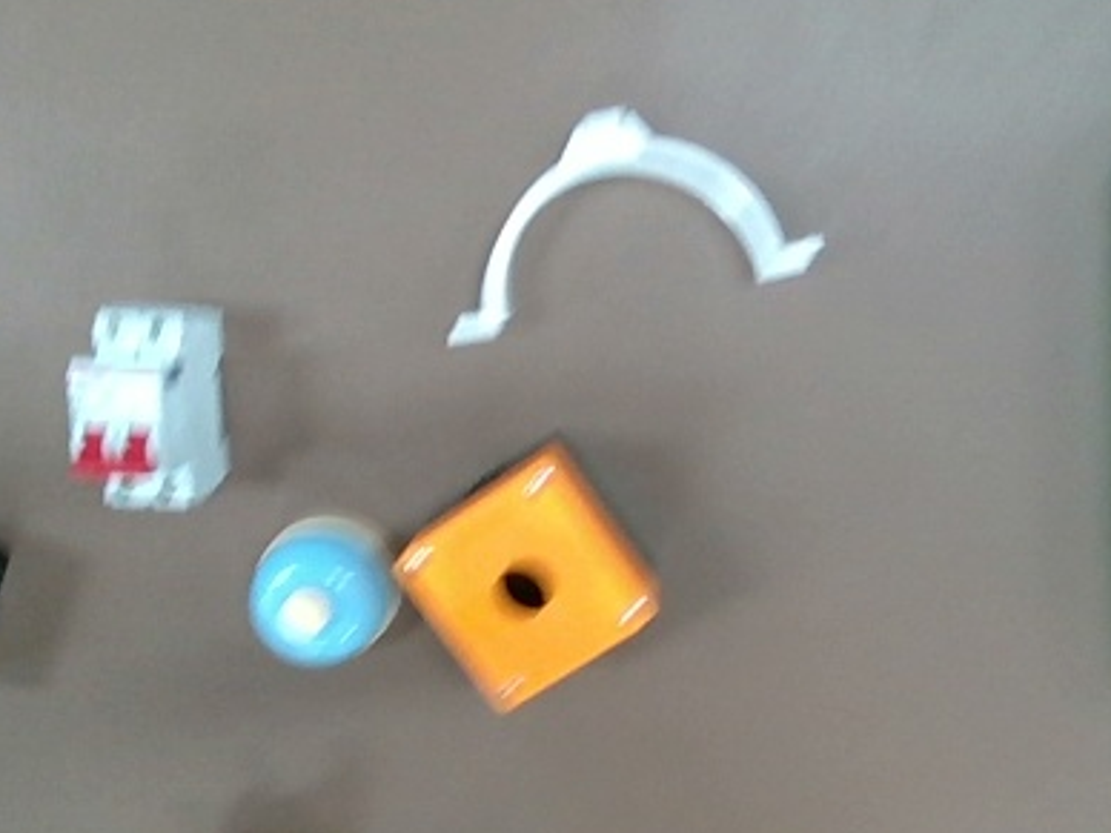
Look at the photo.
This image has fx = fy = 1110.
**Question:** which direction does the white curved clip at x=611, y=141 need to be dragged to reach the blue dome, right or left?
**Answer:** Left.

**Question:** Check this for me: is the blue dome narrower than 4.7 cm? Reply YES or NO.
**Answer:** NO.

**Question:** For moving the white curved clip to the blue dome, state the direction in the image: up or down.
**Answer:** Down.

